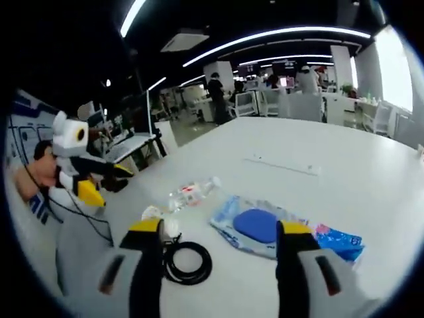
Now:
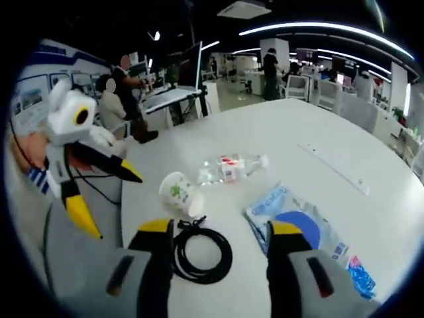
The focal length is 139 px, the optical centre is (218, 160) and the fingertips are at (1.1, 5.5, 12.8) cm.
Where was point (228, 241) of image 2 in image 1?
[204, 247]
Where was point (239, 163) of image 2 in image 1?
[195, 187]
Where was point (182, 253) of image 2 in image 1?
[171, 264]
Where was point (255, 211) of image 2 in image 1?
[217, 219]
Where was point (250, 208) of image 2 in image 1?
[213, 218]
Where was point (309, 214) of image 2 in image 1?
[263, 208]
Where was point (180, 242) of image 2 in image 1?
[167, 257]
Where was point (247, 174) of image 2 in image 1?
[205, 195]
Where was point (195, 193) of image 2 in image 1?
[169, 218]
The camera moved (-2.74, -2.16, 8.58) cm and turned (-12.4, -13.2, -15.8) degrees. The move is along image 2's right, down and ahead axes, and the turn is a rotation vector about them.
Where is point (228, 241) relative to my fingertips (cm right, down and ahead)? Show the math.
Same point in image 1: (204, 247)
Lens distortion: large, but it has little effect on this depth
Corrected for the turn = (204, 247) rotated by (12.4, 13.2, 15.8) degrees = (219, 207)
Shift in y = 207 - 241 = -34 px
Pixels from centre = 207 - 160 = 47 px
Depth = (focal length * move down - pixels from centre * move ahead) / shift = (139 * (-2.16) - 47 * 8.58) / (-34) = (-300.24 - 403.26) / (-34) = -703.5 / (-34) = 20.7 cm
Right of the camera ~ 1.7 cm
Down from the camera ~ 13.7 cm
Offset = (right, down, depth) - fingertips = (1.7, 13.7, 20.7) - (1.1, 5.5, 12.8) = (0.6, 8.2, 7.9) cm
Between the fingers? no
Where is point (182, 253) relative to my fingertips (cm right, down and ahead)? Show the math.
Same point in image 1: (171, 264)
Lens distortion: too large to triangulate
Estimated depth ~ 19.7 cm
Right of the camera ~ -6.2 cm
Down from the camera ~ 16.1 cm
Offset = (right, down, depth) - fingertips = (-6.2, 16.1, 19.7) - (1.1, 5.5, 12.8) = (-7.3, 10.6, 6.9) cm
Between the fingers? no
